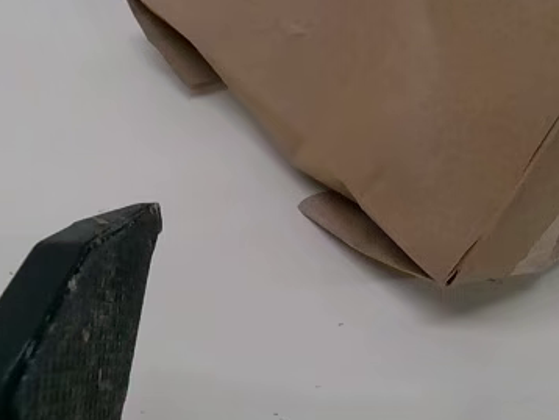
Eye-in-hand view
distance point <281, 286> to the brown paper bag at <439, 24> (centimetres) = 8.8
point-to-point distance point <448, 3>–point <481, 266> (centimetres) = 7.4
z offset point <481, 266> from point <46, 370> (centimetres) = 9.9
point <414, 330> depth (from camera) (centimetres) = 17.5
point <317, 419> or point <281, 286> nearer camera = point <317, 419>
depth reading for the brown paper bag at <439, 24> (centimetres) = 17.0
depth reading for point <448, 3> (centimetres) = 16.8
